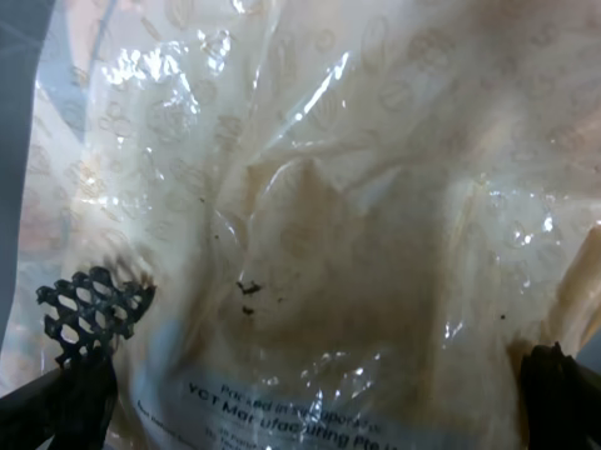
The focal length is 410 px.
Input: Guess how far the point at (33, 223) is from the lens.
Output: The point at (33, 223) sits about 10.6 centimetres away.
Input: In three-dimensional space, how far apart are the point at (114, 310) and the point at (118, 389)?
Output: Straight line: 1.8 centimetres.
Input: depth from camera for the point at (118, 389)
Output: Roughly 9.7 centimetres.
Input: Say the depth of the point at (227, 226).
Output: I'd say 9.7 centimetres.
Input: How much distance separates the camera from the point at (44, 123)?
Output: I'd estimate 10.2 centimetres.
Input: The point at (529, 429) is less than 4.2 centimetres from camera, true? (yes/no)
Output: no
